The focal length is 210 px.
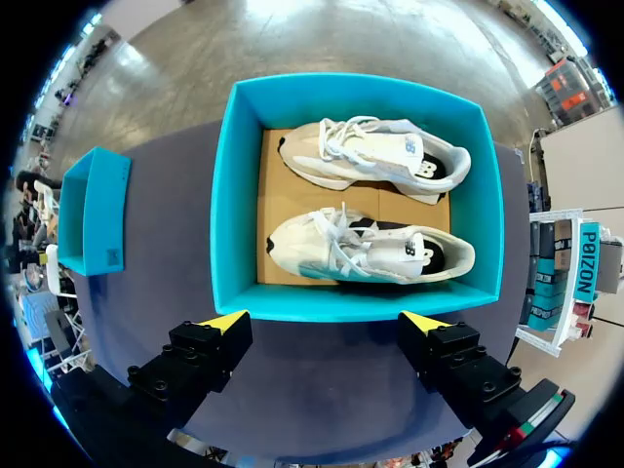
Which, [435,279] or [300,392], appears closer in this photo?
[435,279]

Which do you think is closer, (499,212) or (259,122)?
(499,212)

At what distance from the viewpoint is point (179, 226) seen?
34.0 cm

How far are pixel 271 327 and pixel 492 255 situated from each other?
38.4 cm

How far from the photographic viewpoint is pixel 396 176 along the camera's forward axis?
9.71 inches

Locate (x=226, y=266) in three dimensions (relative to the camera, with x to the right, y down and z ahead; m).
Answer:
(-0.119, 0.032, 0.225)

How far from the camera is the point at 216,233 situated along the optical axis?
0.665ft

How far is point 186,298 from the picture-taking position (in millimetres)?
341

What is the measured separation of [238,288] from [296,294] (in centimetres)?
8.2

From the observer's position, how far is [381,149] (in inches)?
9.70

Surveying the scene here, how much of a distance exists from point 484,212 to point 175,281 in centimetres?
57.6

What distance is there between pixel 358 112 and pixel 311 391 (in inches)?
20.87

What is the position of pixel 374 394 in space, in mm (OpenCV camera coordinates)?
(108, 338, 345)

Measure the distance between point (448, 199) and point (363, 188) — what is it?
0.175 metres

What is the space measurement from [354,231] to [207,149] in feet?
1.106

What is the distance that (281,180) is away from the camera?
0.334 m

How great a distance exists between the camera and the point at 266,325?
342 mm

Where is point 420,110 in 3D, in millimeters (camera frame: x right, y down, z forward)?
(148, -201, 249)

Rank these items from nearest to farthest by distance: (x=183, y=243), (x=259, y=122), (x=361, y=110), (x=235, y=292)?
1. (x=235, y=292)
2. (x=361, y=110)
3. (x=259, y=122)
4. (x=183, y=243)

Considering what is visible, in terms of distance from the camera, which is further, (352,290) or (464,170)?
(352,290)

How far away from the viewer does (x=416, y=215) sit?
1.108ft

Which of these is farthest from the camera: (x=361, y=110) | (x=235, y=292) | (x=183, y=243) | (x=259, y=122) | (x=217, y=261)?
(x=183, y=243)

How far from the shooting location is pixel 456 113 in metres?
0.231
